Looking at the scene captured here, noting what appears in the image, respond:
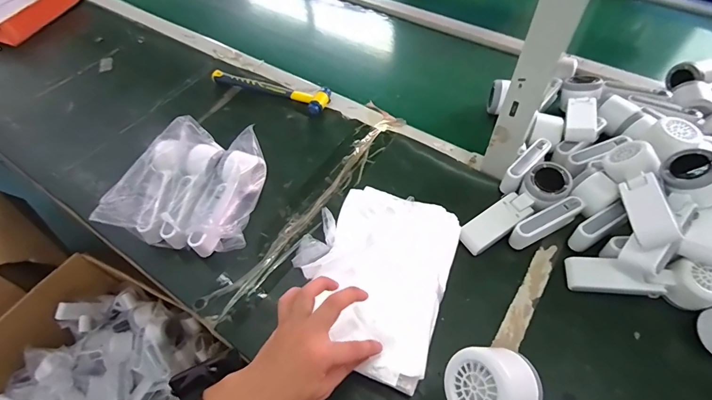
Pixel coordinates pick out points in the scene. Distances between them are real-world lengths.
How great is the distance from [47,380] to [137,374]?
18.1 cm

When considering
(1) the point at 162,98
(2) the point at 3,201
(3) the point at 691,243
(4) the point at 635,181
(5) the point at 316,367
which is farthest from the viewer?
(2) the point at 3,201

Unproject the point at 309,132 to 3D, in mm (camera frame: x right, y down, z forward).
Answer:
(-82, -121, 665)

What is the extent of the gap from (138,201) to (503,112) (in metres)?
0.511

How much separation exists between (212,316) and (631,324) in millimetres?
516

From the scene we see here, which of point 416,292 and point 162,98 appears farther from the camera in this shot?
point 162,98

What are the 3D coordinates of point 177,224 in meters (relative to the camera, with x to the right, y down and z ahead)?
(-0.245, 0.034, 0.516)

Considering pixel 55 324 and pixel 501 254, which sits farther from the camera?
pixel 55 324

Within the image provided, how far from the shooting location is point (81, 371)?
0.816 m

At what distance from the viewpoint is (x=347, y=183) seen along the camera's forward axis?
0.586 meters

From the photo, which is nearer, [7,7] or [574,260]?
[574,260]

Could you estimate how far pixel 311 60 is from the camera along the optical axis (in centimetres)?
246.6

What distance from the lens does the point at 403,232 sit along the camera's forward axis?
19.19 inches

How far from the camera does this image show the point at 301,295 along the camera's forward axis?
1.271 feet

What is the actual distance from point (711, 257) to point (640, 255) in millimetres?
72

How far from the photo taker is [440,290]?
0.456m

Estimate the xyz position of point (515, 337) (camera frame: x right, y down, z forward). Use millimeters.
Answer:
(192, 165, 451)

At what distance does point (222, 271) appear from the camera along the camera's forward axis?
1.717 ft

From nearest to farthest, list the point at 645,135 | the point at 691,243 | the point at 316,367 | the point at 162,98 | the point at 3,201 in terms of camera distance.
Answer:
the point at 316,367
the point at 691,243
the point at 645,135
the point at 162,98
the point at 3,201

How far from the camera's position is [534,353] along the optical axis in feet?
1.424

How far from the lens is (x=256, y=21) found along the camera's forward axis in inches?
86.81

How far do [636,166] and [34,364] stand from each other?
1.183 meters

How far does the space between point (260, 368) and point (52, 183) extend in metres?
0.546
